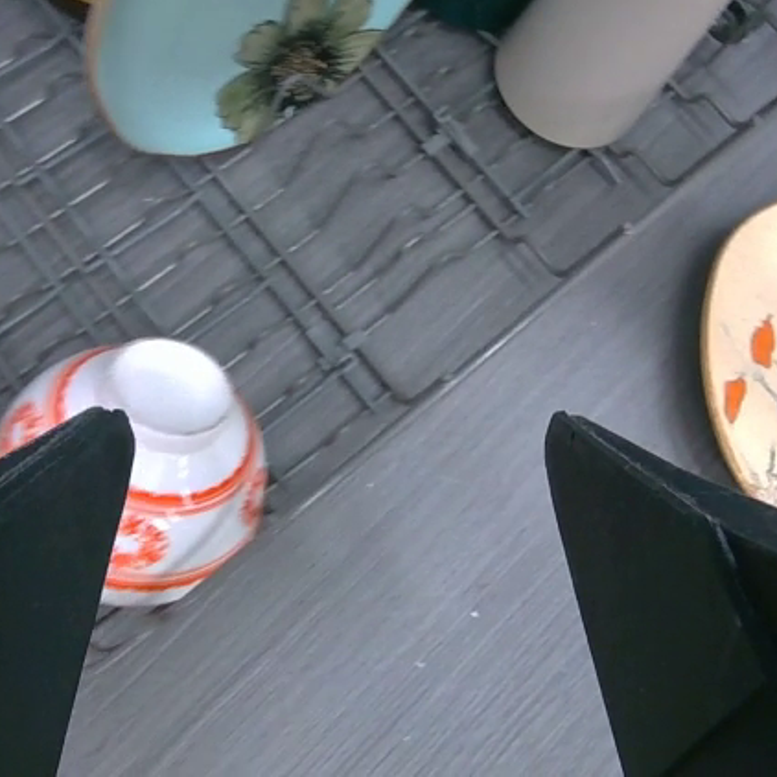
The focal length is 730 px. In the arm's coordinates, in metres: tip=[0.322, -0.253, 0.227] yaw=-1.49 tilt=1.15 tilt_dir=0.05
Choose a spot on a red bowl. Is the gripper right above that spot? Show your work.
Red bowl: at (159, 466)
Where the gripper would land: (312, 493)
Gap right in the image ≈ -0.057 m
Gap up in the image ≈ 0.003 m
Image right, in the arm's axes = (cos(yaw), sin(yaw)) = (cos(-1.49), sin(-1.49)) = (0.081, -0.997)
Image up, in the arm's axes = (-sin(yaw), cos(yaw)) = (0.997, 0.081)
Move = gap right * image right + gap up * image up = -0.057 * (0.081, -0.997) + 0.003 * (0.997, 0.081) = (-0.002, 0.057) m
New position = tip + move = (0.322, -0.253) + (-0.002, 0.057) = (0.320, -0.196) m
Distance to move = sqrt((-0.002)^2 + 0.057^2) = 0.057 m
Lined up (within 0.02 m)? 0.057 >= 0.02, so no
